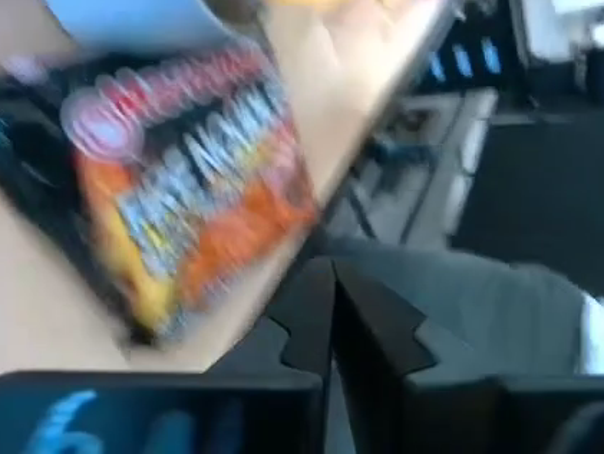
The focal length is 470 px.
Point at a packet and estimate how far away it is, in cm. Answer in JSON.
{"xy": [137, 150], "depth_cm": 17.0}
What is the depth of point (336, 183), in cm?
33.3
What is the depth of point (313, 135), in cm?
31.1
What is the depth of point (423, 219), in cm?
259.6
